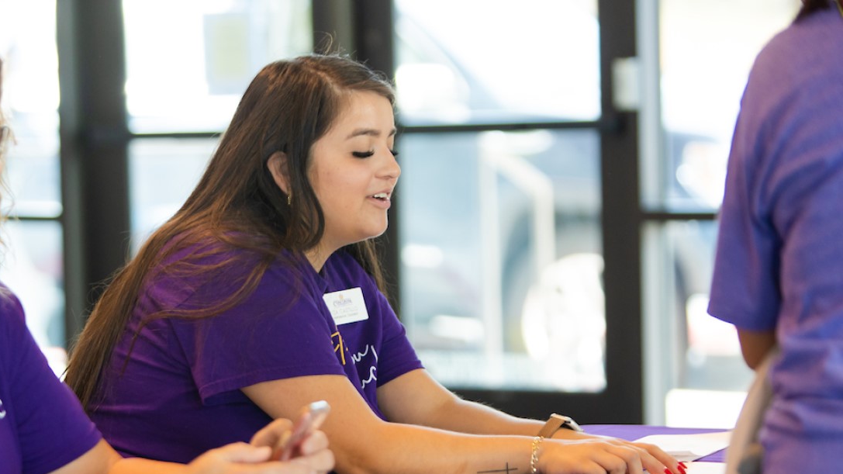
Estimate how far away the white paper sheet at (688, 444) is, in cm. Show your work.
Edges: (634, 441), (730, 437)
True span: about 12.7 cm
Span in pixels = sqrt((730 - 634)^2 + (441 - 437)^2) = 96 px
Focal length: about 2850 px
Depth = focal length * true span / span in pixels = 2850 * 12.7 / 96 = 377.0 cm
